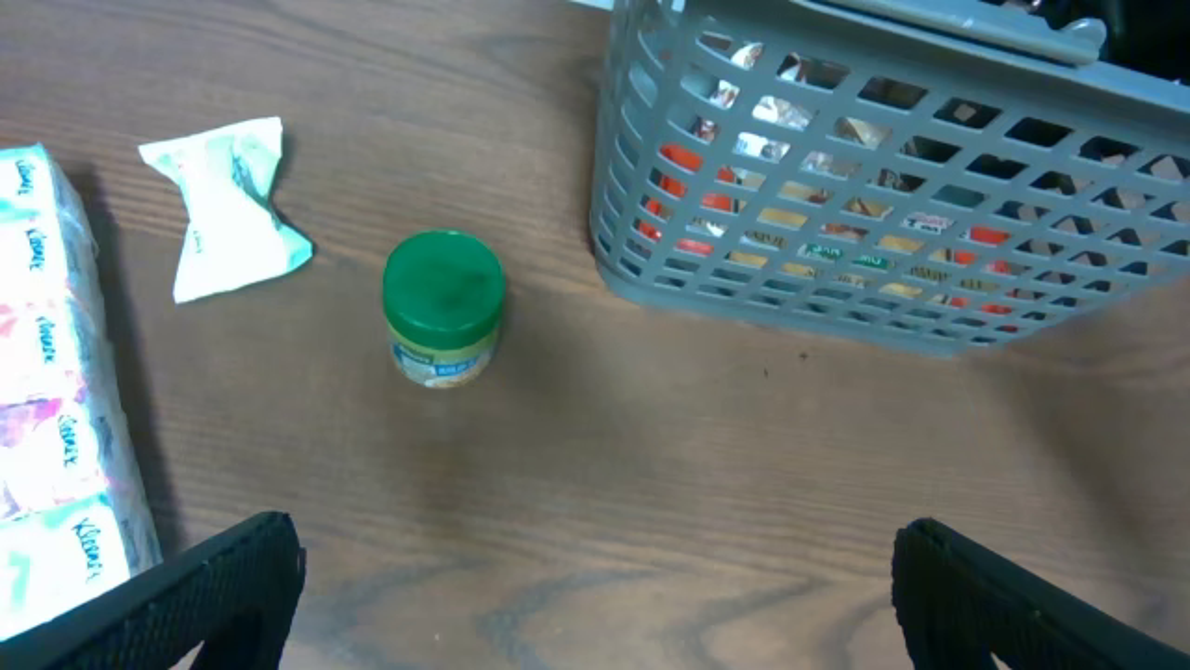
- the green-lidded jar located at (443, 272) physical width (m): 0.060
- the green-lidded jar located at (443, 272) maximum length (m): 0.094
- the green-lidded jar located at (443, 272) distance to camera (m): 0.331
